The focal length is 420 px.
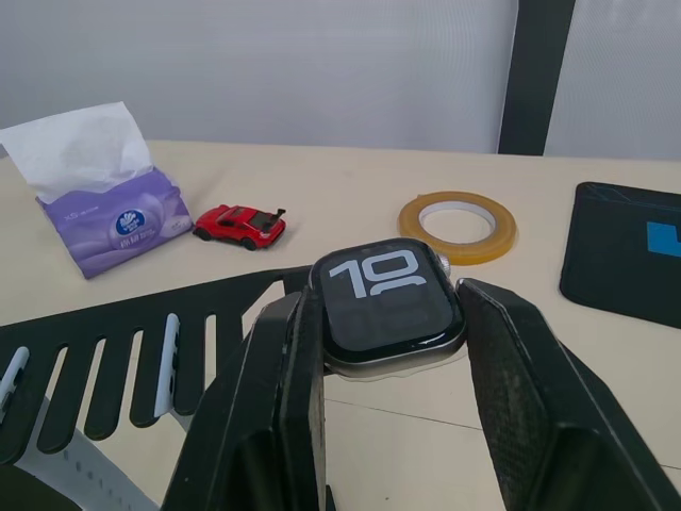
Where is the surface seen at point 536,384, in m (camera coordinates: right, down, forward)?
(0.029, 0.020, 0.062)

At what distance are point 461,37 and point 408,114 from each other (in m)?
0.13

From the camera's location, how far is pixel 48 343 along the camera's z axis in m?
0.12

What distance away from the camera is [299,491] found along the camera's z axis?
2.40 inches

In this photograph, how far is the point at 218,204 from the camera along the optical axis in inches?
19.71

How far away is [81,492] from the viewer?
119 millimetres

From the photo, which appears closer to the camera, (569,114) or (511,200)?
(511,200)

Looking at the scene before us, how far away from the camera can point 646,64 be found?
55.5 centimetres

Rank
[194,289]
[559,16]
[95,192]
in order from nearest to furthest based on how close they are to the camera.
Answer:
[194,289] → [95,192] → [559,16]

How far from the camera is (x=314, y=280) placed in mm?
108

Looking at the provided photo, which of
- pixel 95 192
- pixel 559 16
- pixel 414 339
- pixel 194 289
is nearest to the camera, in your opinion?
pixel 414 339

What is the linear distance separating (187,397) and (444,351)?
0.06m

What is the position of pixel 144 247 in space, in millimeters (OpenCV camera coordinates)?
(-202, -4, 430)

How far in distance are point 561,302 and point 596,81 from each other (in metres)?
0.42

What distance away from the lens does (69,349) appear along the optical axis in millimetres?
117

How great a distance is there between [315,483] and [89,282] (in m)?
0.42

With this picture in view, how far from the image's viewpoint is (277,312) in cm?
8.4

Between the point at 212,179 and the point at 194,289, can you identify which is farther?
the point at 212,179

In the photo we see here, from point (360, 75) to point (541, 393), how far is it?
67.4cm

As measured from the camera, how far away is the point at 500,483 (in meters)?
0.08

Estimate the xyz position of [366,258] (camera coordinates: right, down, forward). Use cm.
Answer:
(0.7, 0.2, 11.0)

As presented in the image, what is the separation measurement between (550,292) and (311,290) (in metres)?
0.30

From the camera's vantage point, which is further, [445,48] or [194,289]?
[445,48]
